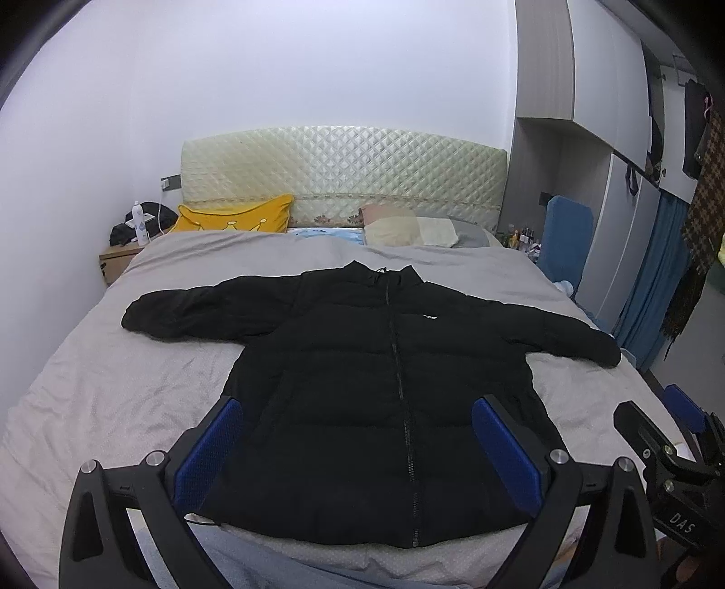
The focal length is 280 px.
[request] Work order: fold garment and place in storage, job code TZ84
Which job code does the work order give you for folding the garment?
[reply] The job code is TZ84.
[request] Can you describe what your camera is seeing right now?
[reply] A bedroom with a black zip-up padded jacket spread flat on a bed with pale sheets, tall cabinets and hanging clothes on the right, and black gripper fingers with blue pads in the foreground.
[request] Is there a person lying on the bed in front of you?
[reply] No, nobody is there.
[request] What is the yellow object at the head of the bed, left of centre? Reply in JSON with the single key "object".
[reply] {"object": "pillow"}
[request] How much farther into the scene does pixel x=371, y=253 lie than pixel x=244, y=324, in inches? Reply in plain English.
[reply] About 16.4in.
